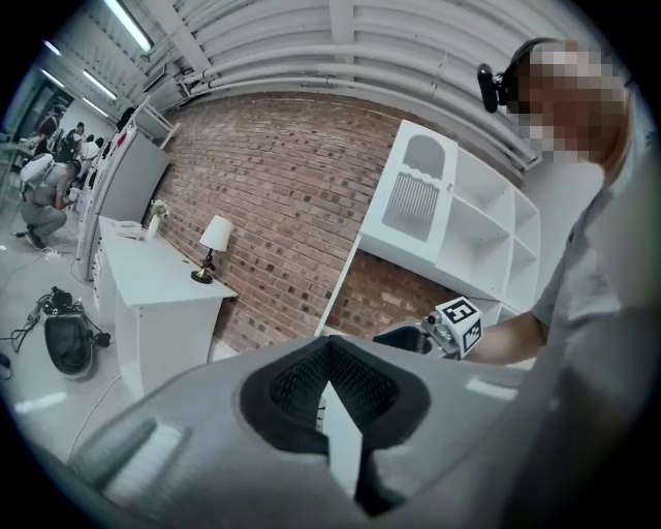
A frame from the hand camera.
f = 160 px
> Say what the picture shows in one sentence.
The picture shows a fisheye view from a gripper of a brick-walled room with white furniture, a person close by on the right and several people in the background.
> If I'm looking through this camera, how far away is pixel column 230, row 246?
92.8 centimeters
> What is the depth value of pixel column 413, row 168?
54.0 centimeters
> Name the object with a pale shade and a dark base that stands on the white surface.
It is a table lamp.
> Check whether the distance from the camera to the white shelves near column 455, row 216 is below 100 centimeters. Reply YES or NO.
YES
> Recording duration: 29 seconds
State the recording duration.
The recording duration is 29 seconds.
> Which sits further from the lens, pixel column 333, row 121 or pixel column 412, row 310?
Pixel column 333, row 121
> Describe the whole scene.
A wide fisheye view shows a room with a brick-patterned wall, white furniture and a white ceiling with exposed pipes. A person with a blurred face and a head-mounted device stands on the right, with a marker cube near their hand. Other people are gathered in the background on the left, and dark gripper jaws are in the foreground.
